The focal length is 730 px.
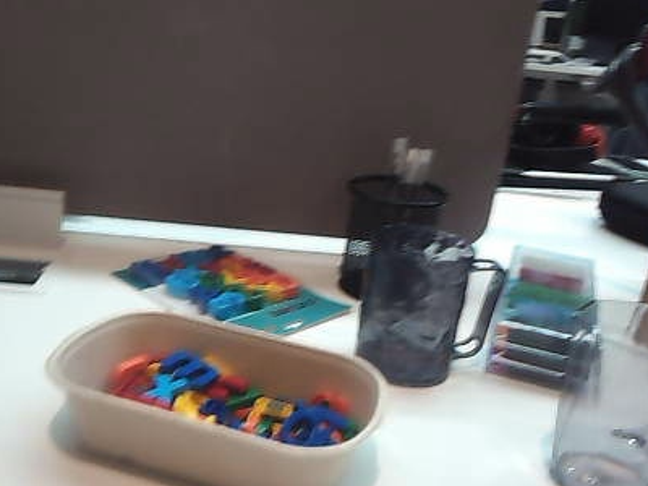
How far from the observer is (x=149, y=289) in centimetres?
62.6

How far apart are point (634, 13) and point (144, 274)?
12.104ft

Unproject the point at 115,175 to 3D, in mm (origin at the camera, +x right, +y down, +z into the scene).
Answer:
(-202, -65, 713)

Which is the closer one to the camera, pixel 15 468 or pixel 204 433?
pixel 204 433

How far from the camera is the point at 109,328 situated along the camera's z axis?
1.494ft

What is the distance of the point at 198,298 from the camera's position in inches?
23.69

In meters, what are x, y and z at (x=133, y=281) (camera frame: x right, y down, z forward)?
(-0.166, 0.033, 0.639)

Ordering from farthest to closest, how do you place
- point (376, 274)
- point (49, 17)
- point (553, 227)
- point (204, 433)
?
1. point (553, 227)
2. point (49, 17)
3. point (376, 274)
4. point (204, 433)

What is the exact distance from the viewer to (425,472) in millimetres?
430

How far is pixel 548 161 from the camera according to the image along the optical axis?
3.883 feet

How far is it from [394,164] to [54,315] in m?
0.333

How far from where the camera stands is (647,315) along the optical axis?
44.8 centimetres

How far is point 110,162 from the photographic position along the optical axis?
2.323 feet

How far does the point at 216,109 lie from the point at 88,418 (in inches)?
14.92

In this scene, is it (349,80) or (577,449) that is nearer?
(577,449)

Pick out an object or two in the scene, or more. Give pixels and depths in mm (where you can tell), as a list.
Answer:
- black mesh pen holder (387, 206)
- beige oval tray (107, 438): 394 mm
- clear glass (634, 405)
- dark mug (417, 308): 505 mm

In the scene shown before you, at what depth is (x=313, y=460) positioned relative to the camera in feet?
1.177

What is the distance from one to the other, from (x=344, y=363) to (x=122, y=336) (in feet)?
0.464
